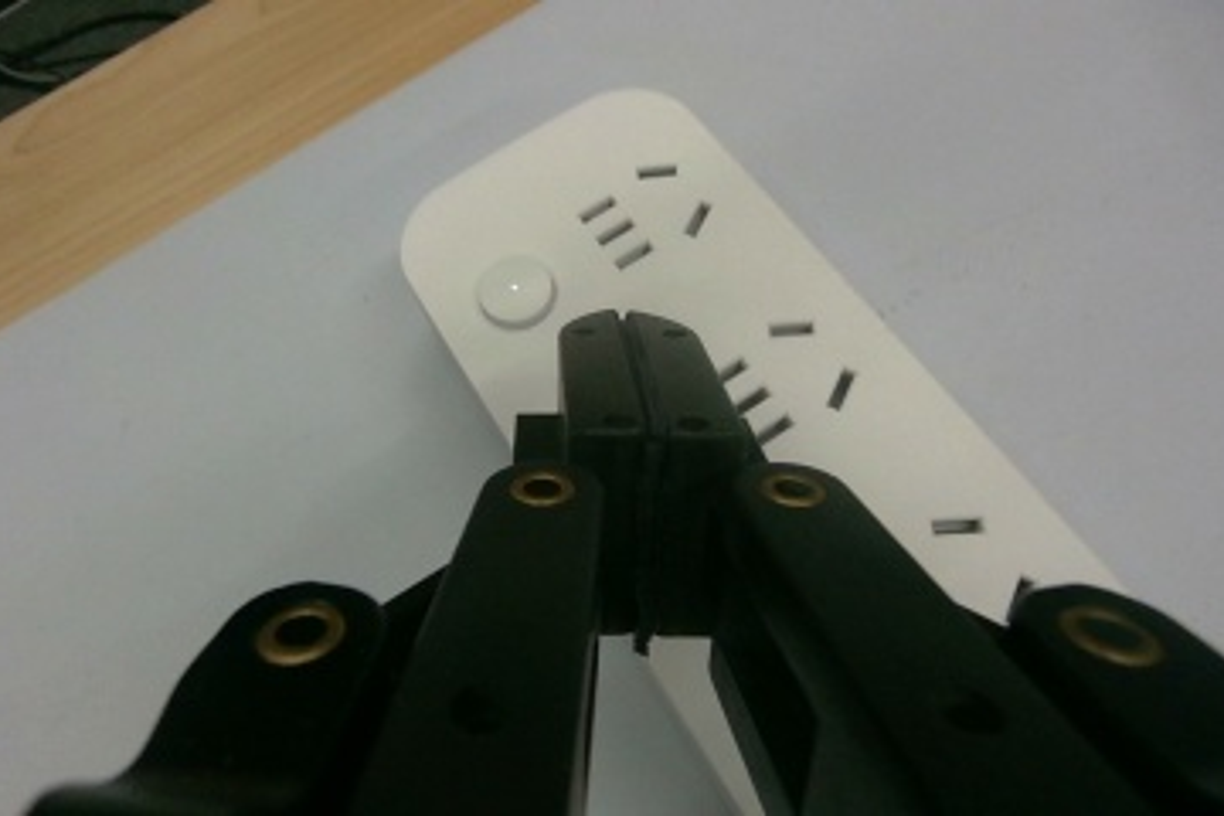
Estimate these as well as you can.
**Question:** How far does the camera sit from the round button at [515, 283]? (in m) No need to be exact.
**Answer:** About 0.14 metres.

